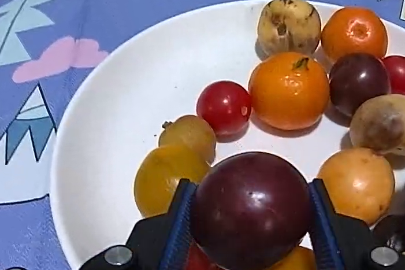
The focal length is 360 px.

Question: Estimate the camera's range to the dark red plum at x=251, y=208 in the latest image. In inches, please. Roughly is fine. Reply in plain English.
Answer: That's 4 inches.

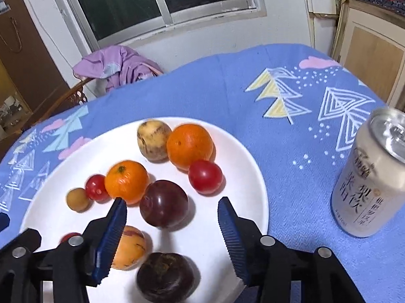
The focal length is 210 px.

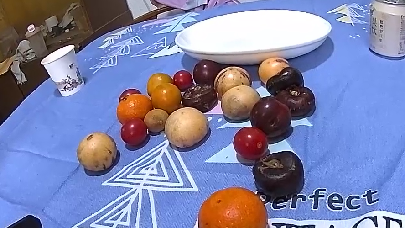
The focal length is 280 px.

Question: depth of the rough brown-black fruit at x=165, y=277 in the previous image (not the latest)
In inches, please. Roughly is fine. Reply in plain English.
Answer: Roughly 5 inches from the viewpoint.

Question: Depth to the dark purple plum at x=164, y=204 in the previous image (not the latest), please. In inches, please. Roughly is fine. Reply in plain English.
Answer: It's roughly 6 inches from the lens.

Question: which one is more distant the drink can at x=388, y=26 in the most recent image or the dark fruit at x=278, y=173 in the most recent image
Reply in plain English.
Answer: The drink can, it's more distant.

